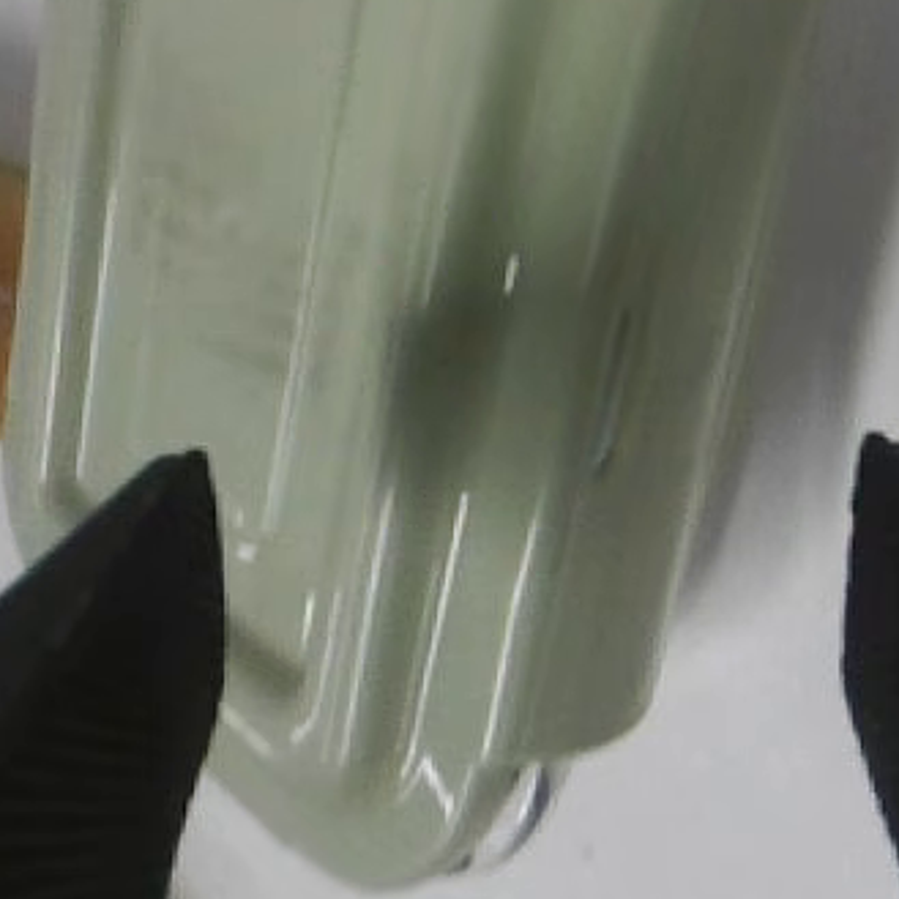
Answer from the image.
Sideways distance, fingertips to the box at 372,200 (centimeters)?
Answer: Approximately 1.7cm left.
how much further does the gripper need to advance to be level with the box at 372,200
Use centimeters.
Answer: Around 4.3cm forward.
